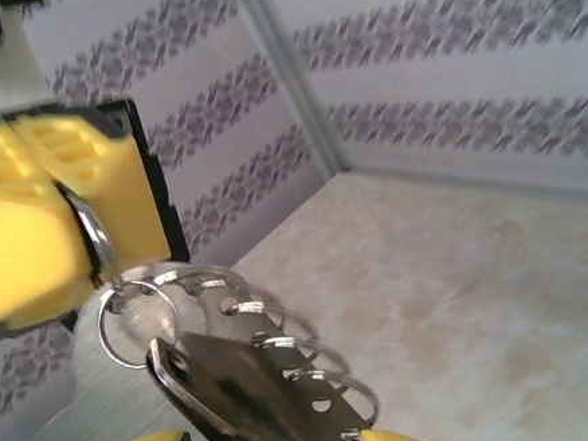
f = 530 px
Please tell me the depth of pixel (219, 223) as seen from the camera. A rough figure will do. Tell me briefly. From the lens, pixel (219, 223) is about 871 mm away.
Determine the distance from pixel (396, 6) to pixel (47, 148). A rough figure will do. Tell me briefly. The vector from pixel (396, 6) to pixel (47, 148) has a length of 604 mm.
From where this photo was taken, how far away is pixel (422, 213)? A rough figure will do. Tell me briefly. The camera is separated from pixel (422, 213) by 714 mm.
